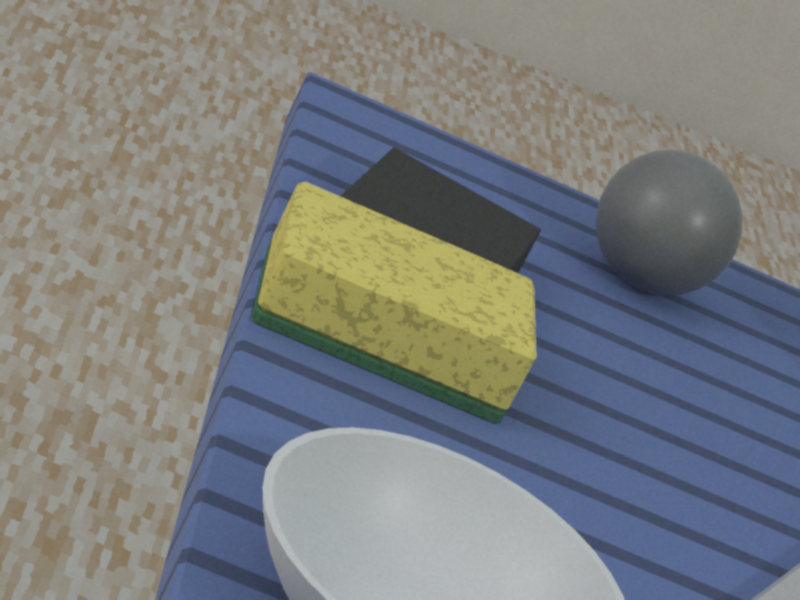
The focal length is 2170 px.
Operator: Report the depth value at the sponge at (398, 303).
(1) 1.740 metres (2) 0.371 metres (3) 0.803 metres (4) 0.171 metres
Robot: (3)
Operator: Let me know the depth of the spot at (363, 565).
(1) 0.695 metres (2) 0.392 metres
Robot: (1)
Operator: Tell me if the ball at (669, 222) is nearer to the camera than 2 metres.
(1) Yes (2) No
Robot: (1)
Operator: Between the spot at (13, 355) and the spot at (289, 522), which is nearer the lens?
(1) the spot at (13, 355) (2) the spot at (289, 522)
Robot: (2)
